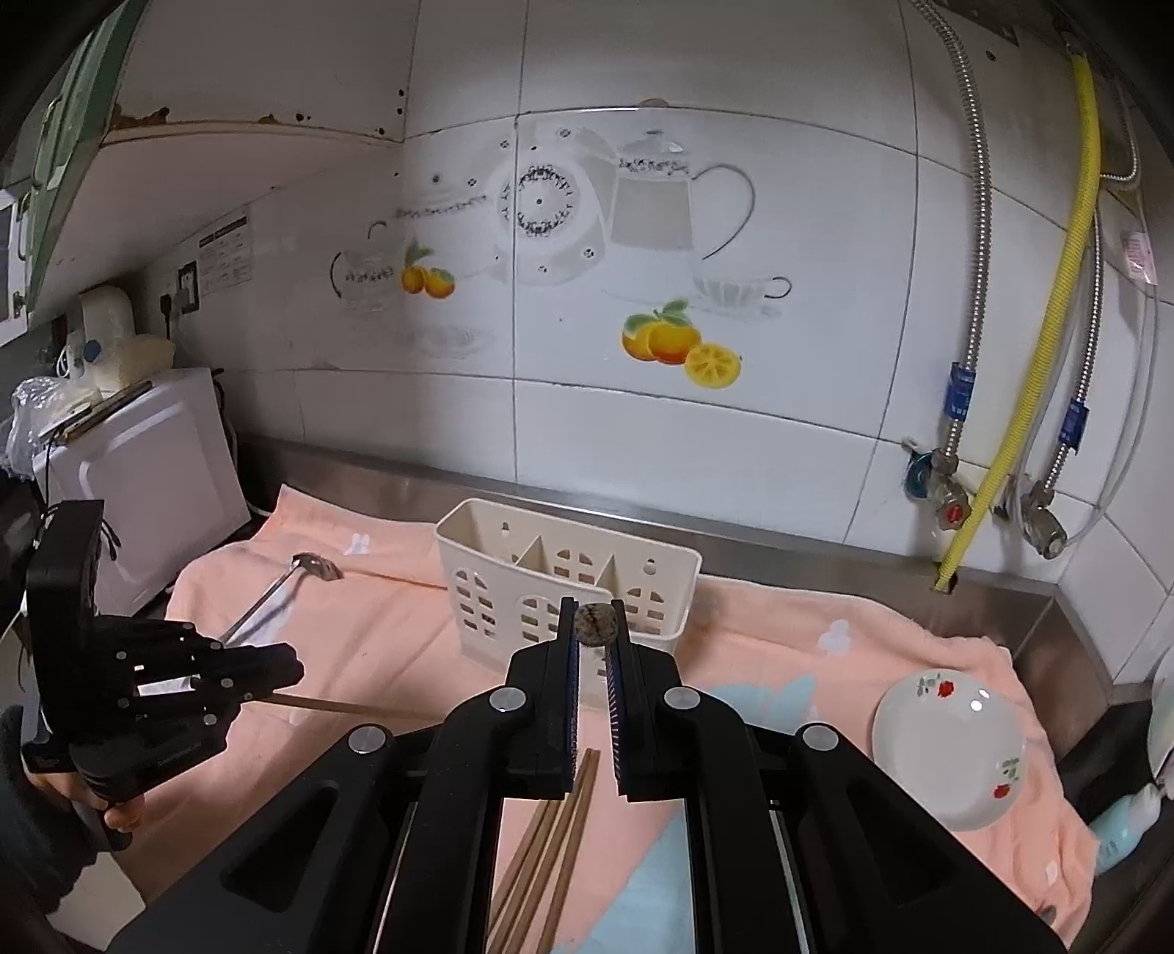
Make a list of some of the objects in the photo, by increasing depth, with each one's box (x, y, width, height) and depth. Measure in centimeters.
metal valve: [905, 450, 66, 81]; 29.9 cm
beige plastic utensil holder: [435, 498, 266, 209]; 30.2 cm
pink towel: [120, 488, 976, 460]; 40.7 cm
metal ladle: [220, 552, 123, 96]; 44.3 cm

